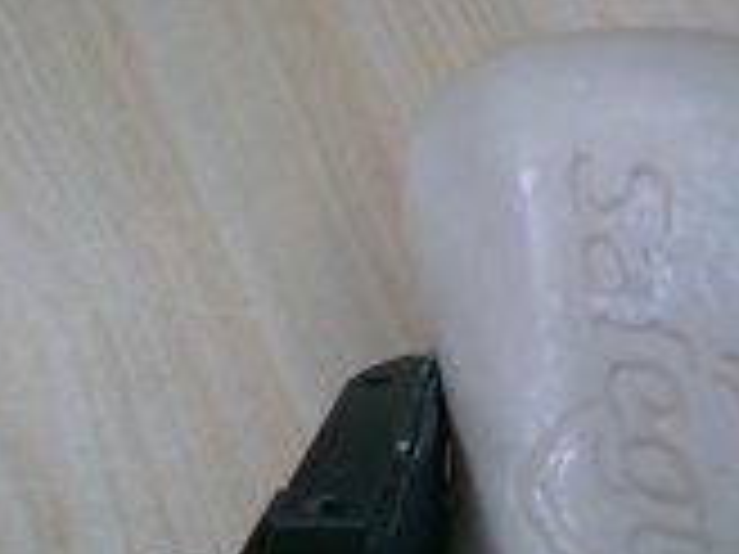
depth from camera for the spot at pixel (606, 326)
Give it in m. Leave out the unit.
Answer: 0.071
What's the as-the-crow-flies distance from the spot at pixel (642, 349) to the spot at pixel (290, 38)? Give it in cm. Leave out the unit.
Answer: 10.9
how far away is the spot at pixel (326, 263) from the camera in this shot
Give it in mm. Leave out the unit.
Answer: 150
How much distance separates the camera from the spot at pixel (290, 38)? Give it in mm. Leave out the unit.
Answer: 164
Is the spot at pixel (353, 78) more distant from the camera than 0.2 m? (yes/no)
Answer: no
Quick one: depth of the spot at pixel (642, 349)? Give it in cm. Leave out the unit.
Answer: 6.9
